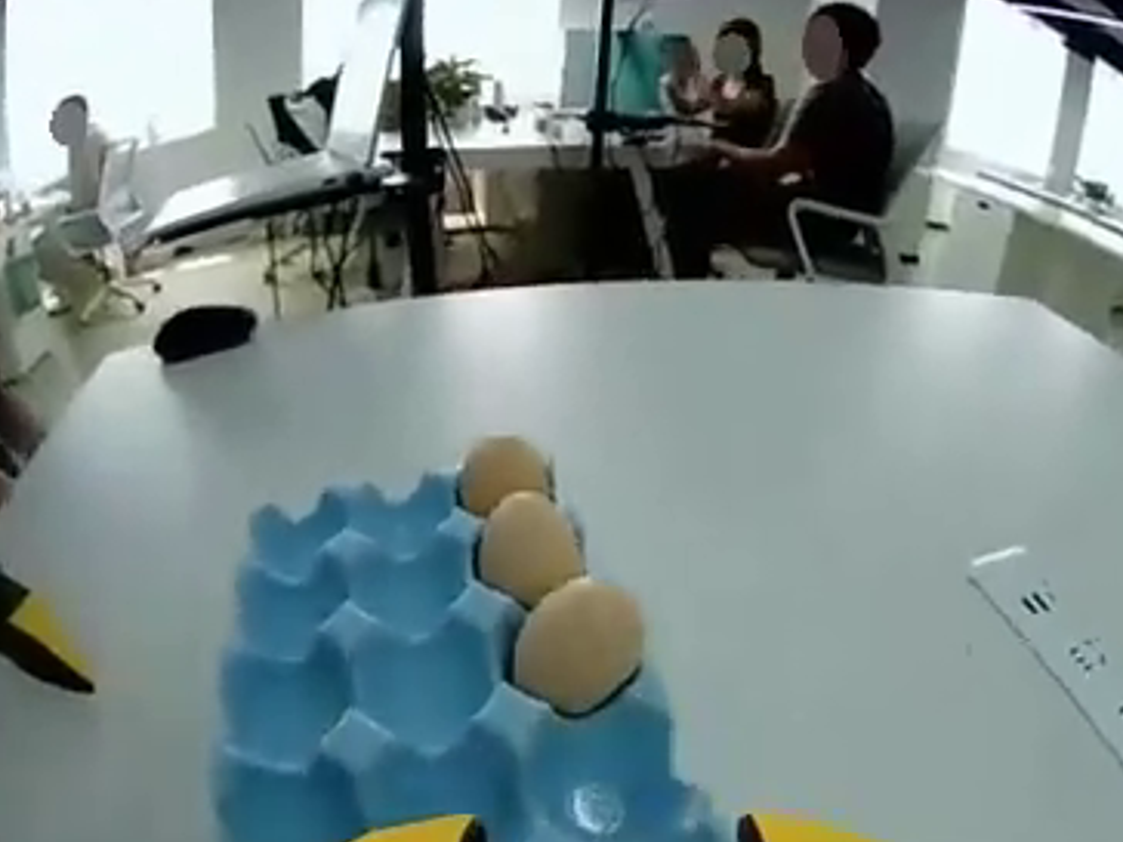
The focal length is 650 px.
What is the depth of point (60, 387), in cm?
211.6
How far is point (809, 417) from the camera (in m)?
0.426
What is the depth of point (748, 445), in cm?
39.2
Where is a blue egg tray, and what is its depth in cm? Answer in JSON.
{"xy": [374, 710], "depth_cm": 19.0}
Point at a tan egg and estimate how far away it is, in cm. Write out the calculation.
Position in the image: (581, 646)
Edges: (528, 614), (632, 674)
Apparent span = sqrt((632 - 528)^2 + (674 - 614)^2) = 120 px
True span ≈ 3.8 cm
Depth = focal length * true span / apparent span = 650 * 3.8 / 120 = 20.6 cm
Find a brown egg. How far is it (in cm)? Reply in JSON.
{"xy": [526, 556], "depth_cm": 23.4}
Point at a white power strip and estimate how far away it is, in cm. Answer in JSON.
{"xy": [1053, 630], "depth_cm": 27.4}
